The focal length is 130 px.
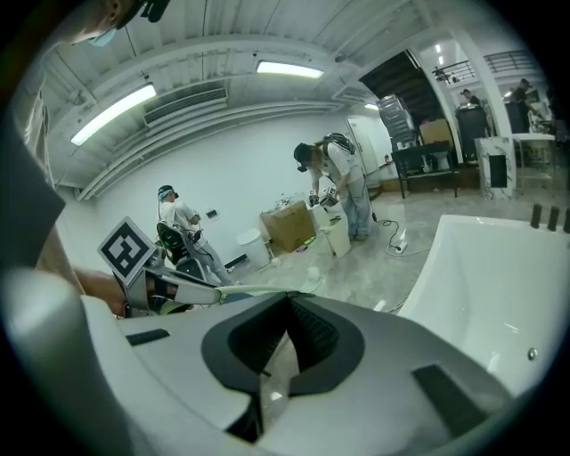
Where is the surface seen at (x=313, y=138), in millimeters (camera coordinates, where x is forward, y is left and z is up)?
(2895, -682, 2120)

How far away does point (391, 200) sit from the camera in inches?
81.89

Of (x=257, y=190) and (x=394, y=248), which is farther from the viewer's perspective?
(x=257, y=190)

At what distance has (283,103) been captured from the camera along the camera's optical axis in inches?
83.42

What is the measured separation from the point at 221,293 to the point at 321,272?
1.291m

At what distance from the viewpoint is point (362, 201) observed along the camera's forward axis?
1.430 meters

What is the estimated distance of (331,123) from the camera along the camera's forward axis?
3114 millimetres

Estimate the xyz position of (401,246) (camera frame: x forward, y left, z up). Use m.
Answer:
(1.046, -1.102, -0.196)

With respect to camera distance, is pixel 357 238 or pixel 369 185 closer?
pixel 357 238

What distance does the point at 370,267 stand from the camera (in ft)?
3.523

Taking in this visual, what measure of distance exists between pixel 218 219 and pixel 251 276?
119.4 centimetres

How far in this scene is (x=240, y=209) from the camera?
7.931ft

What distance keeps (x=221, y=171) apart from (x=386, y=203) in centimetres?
305.8

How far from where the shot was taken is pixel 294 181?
2.783 m

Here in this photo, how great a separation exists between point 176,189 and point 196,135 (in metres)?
1.038

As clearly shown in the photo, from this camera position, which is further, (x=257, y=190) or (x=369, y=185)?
(x=369, y=185)

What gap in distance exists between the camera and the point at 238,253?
2.475 metres
